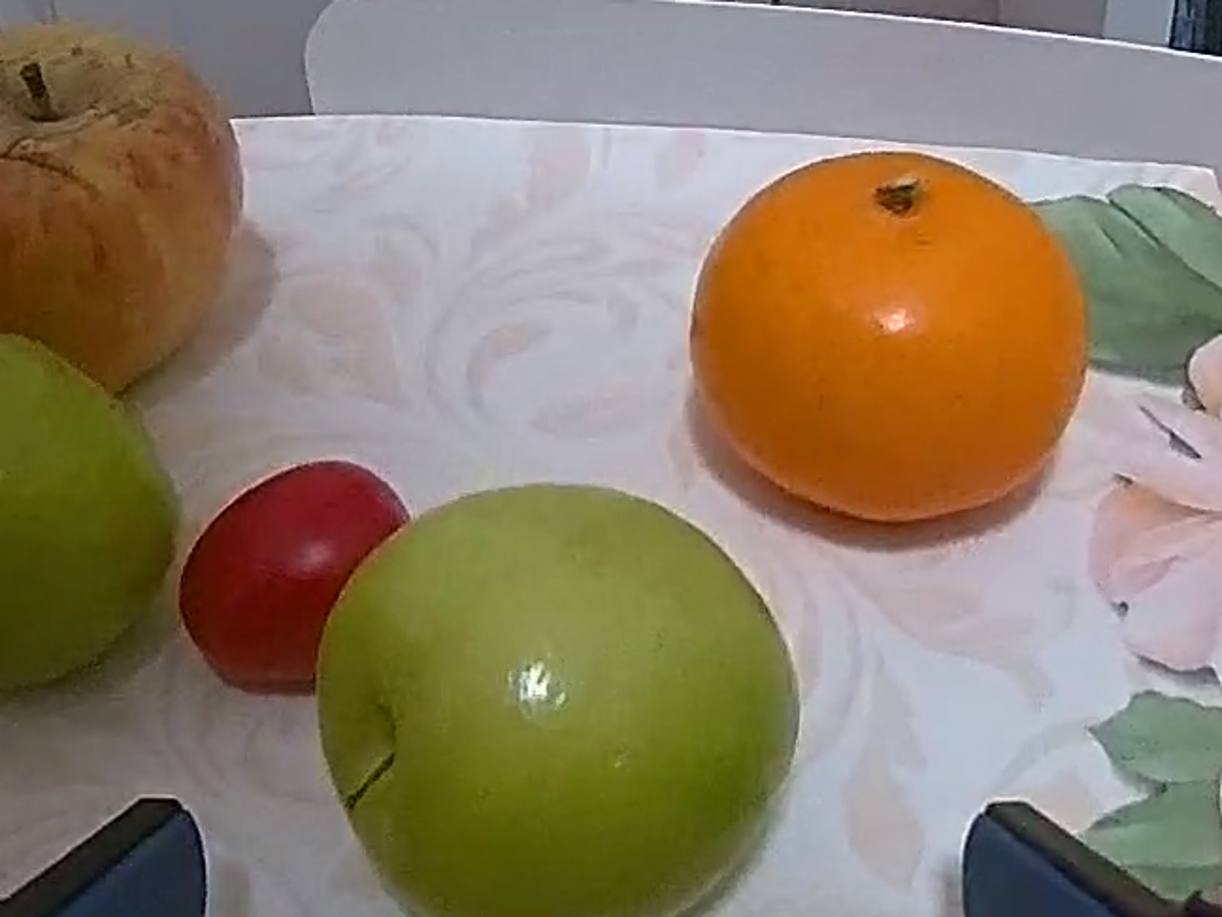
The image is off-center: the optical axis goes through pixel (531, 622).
<question>What is the 3D position of the green apple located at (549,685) relative to the camera, given as x, y, z in inches with axes x right, y down, z forward?</question>
<answer>(-0.1, 0.8, 5.7)</answer>
